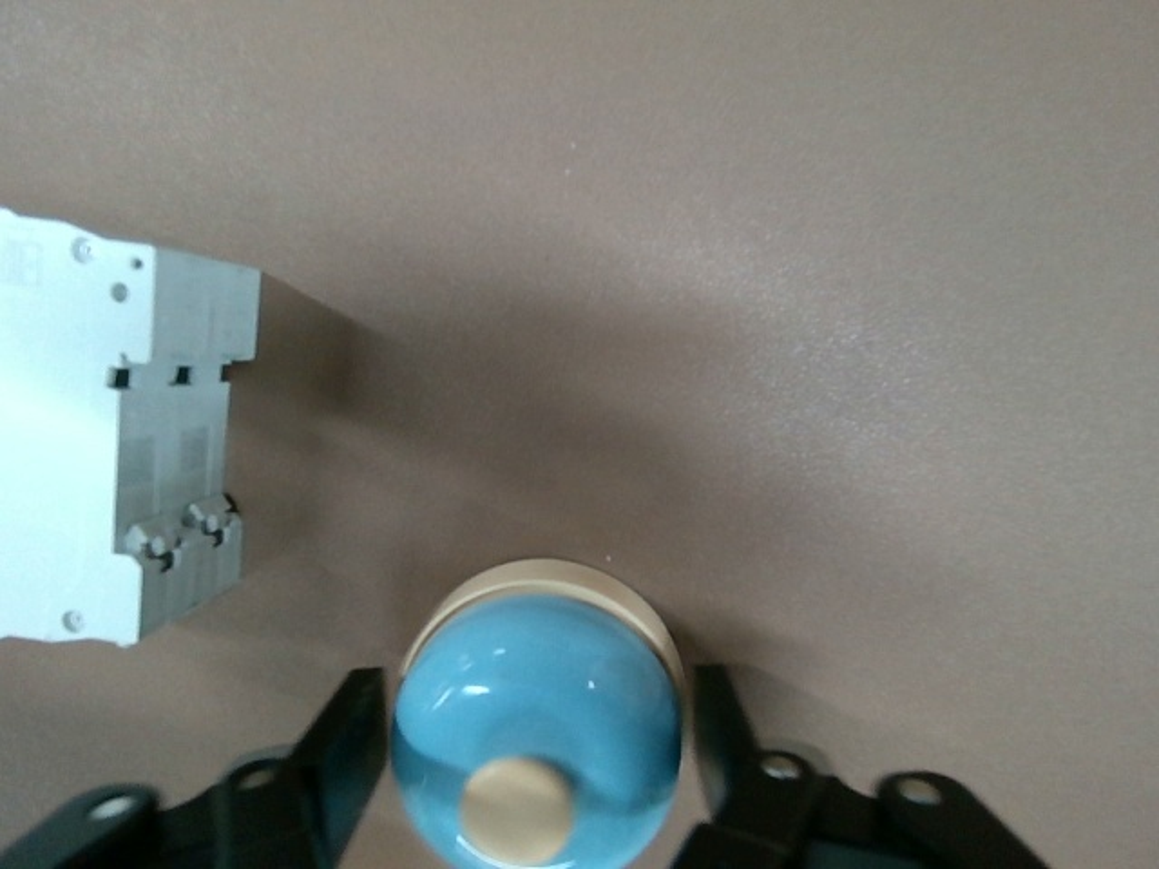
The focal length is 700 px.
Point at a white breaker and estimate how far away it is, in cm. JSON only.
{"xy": [109, 453], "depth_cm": 12.4}
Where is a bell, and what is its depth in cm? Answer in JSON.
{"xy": [540, 716], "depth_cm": 12.3}
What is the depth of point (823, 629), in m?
0.154
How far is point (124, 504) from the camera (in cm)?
12.8
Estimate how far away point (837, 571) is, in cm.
15.3
